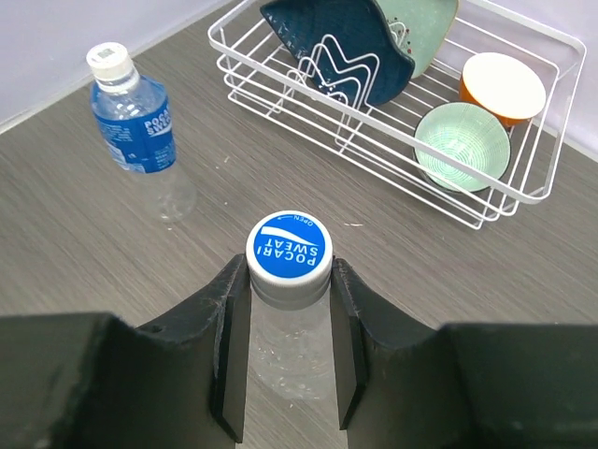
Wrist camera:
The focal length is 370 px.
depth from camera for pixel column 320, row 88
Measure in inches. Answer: 19.8 inches
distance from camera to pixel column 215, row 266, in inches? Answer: 16.3 inches
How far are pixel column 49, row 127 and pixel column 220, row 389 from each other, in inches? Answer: 21.3 inches
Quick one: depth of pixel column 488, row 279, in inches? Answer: 16.9 inches
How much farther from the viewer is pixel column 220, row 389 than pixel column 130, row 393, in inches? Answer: 1.5 inches
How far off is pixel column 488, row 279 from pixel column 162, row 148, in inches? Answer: 15.1 inches
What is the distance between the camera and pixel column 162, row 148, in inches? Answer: 12.7 inches
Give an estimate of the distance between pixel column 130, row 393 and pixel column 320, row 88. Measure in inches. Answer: 19.9 inches
